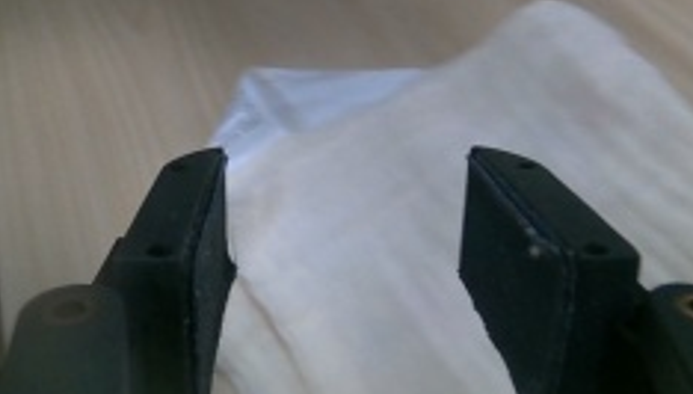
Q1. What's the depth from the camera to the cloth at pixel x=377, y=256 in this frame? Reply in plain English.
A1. In this image, the depth of the cloth at pixel x=377, y=256 is roughly 18.0 centimeters.

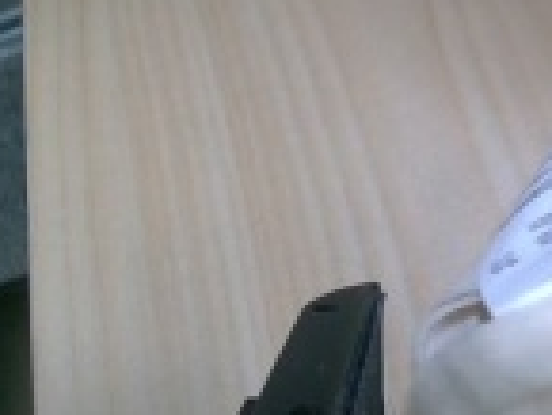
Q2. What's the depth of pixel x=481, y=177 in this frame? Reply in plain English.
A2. In this image, the depth of pixel x=481, y=177 is roughly 13.5 centimeters.

